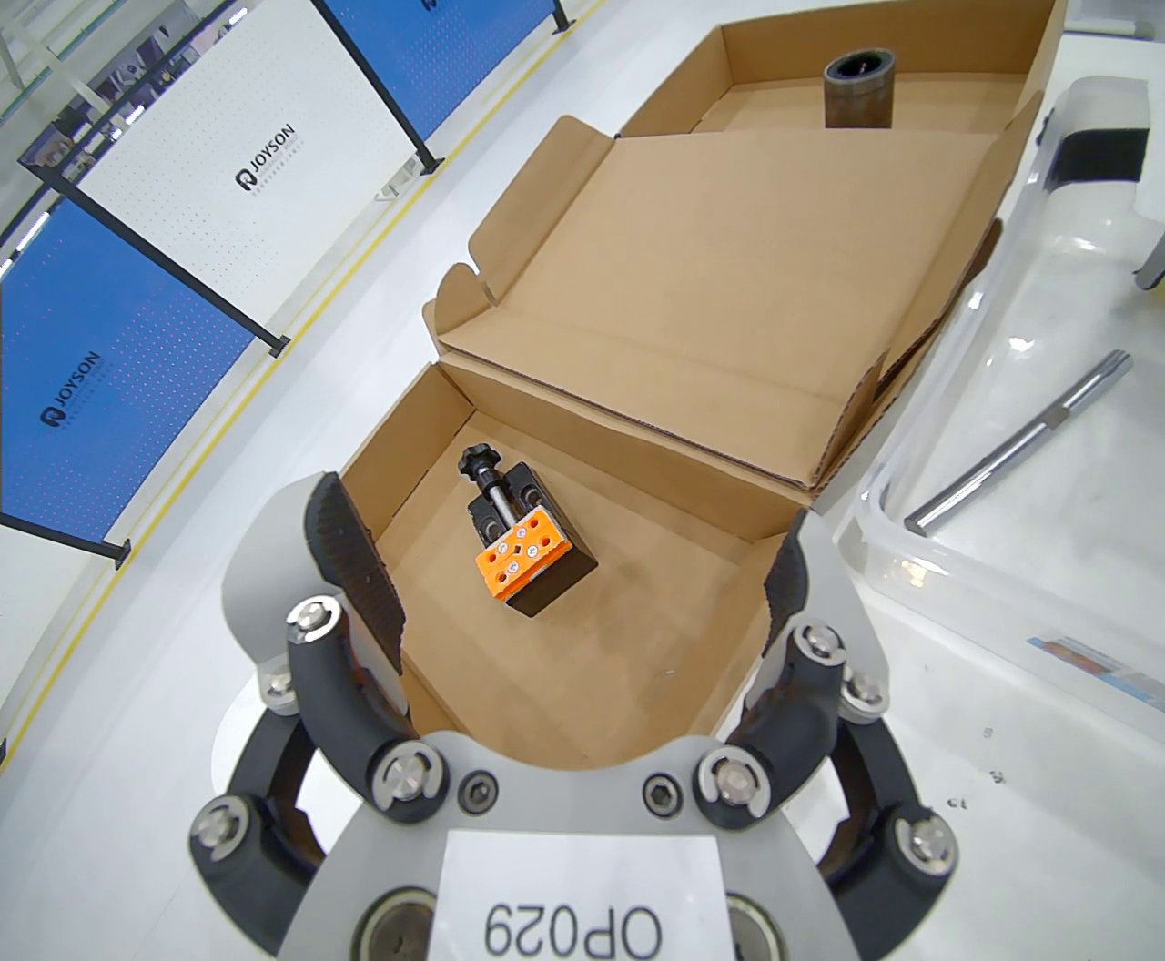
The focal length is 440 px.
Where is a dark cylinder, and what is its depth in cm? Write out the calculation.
Position in the image: (856, 89)
Opposite edges: (824, 88), (893, 88)
Apparent size = 893 - 824 = 69 px
Real size ≈ 5.1 cm
Depth = focal length · real size / apparent size = 440 · 5.1 / 69 = 32.5 cm
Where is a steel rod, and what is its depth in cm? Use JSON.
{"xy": [1020, 446], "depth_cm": 20.9}
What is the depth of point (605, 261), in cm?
34.3
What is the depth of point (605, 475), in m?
0.319
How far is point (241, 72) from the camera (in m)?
1.699
